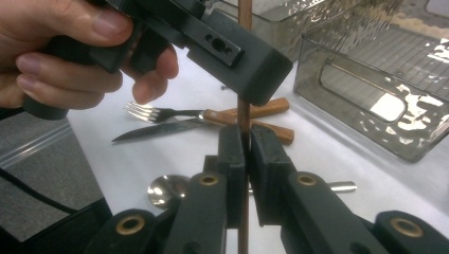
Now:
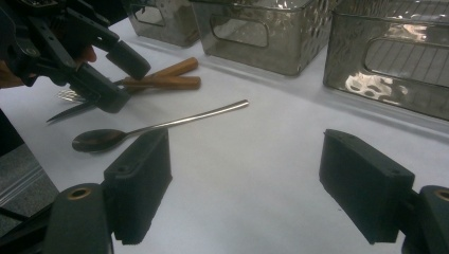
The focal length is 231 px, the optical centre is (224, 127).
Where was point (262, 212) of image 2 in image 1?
out of view
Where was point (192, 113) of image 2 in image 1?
hidden
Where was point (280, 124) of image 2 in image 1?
hidden
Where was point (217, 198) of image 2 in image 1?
out of view
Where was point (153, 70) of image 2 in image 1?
[231, 98]
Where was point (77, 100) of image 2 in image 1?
[146, 119]
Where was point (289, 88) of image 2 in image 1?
[406, 177]
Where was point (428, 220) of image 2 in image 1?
on the gripper
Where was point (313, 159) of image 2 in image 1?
out of view
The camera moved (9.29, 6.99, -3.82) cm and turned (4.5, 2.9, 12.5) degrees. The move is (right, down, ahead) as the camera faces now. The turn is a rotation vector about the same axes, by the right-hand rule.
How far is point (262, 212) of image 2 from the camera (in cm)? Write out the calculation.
Match in image 1: out of view, so can't triangulate
Depth: about 16.4 cm
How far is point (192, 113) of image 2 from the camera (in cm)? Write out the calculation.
Match in image 1: hidden, so can't triangulate
Depth: about 25.2 cm
